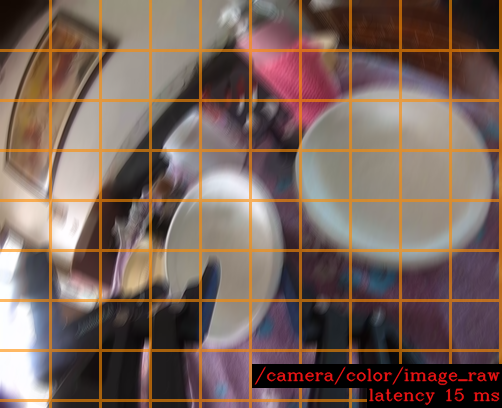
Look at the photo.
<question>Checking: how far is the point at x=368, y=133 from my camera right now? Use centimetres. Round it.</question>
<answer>14</answer>
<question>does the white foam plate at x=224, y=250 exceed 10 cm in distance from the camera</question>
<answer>Yep</answer>
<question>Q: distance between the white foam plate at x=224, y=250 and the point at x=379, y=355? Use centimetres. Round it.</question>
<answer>18</answer>
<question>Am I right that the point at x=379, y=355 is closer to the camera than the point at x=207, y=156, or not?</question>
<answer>Yep</answer>
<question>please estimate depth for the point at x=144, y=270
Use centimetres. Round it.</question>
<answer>34</answer>
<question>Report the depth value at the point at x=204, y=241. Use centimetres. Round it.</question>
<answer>21</answer>
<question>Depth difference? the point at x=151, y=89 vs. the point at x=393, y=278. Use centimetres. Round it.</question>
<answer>102</answer>
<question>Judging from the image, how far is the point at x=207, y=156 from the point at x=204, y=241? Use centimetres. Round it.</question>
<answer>12</answer>
